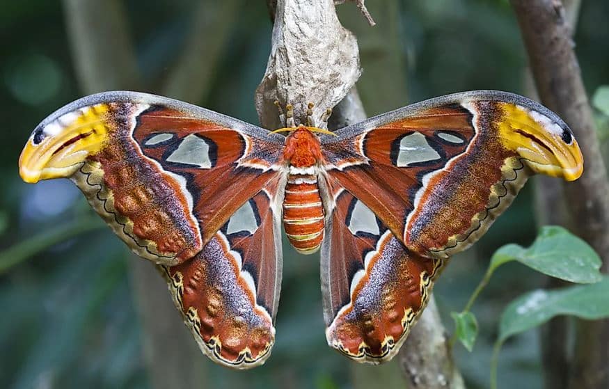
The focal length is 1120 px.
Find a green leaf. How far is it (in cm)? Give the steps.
Position in the image: (554, 257)
Opposite edges: (498, 250), (600, 262)
Size in pixels = √((600 − 498)² + (262 − 250)²) = 103 px
Actual size ≈ 4.3 cm
Distance from the camera = focal length × actual size / size in pixels = 1120 × 4.3 / 103 = 46.8 cm
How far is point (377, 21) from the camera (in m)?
0.515
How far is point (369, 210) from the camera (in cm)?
45.2
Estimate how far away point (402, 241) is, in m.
0.441
